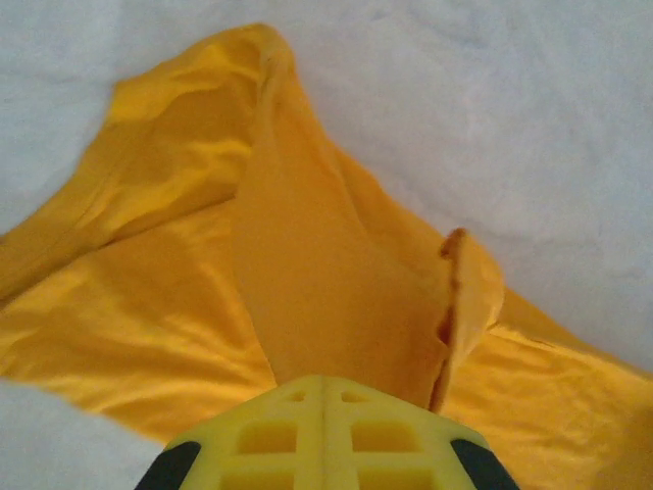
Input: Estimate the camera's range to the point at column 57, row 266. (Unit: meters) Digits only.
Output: 0.233
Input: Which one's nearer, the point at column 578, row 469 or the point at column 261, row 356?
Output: point at column 261, row 356
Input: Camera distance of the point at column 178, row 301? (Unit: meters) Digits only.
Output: 0.251
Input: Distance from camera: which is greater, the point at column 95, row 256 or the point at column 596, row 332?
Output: point at column 596, row 332
